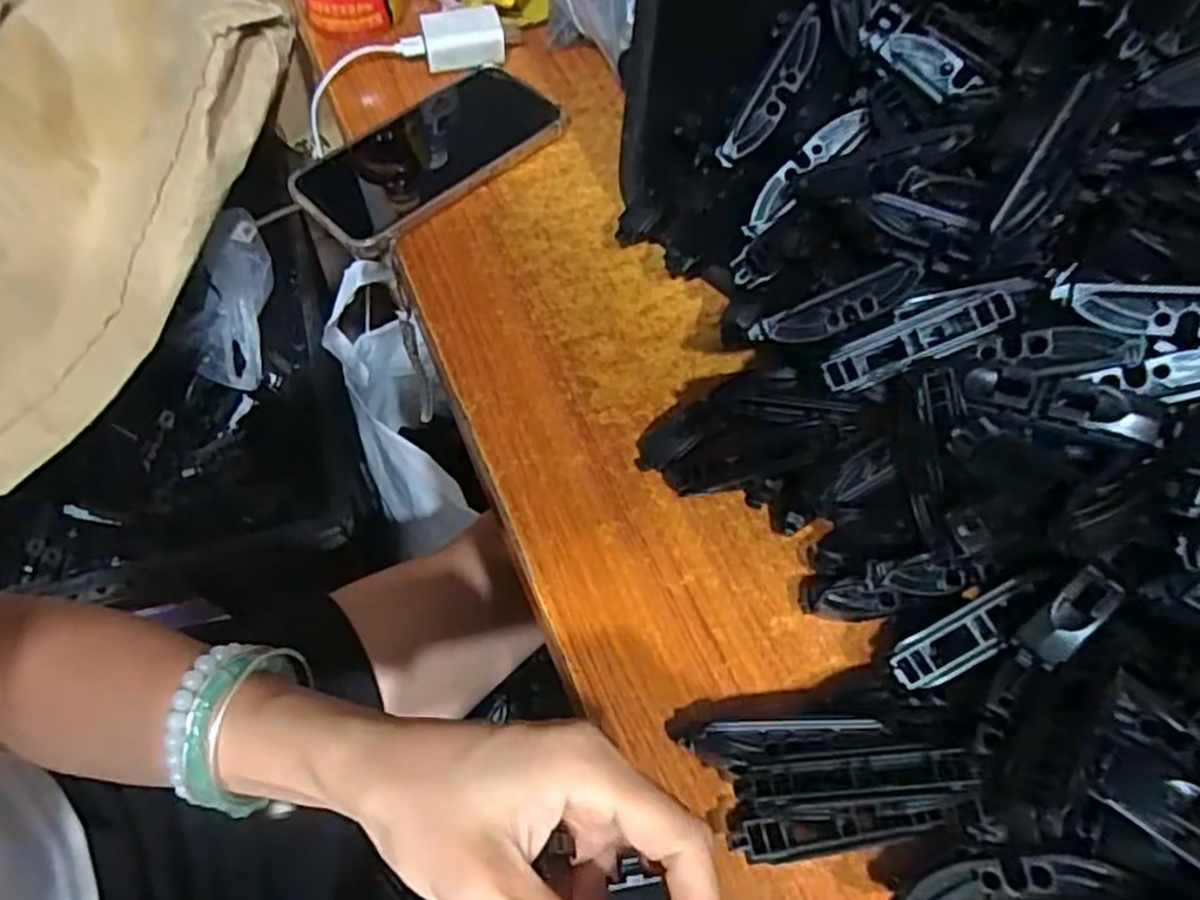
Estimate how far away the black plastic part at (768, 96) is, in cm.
37.0
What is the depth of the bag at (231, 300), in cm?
81.7
